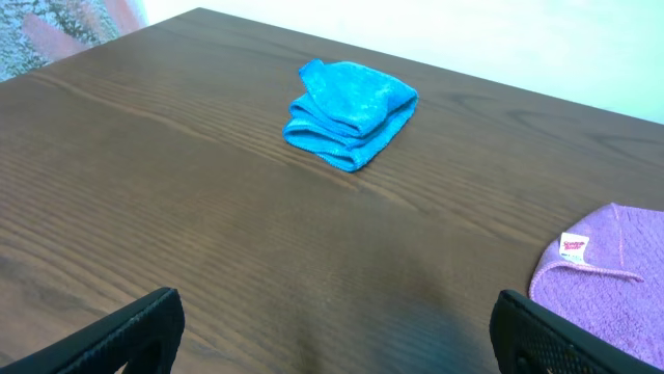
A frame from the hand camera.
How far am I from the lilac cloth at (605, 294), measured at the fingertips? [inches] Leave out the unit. 11.5
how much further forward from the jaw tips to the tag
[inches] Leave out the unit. 7.0
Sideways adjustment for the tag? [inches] right 8.5
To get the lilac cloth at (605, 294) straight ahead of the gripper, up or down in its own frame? down
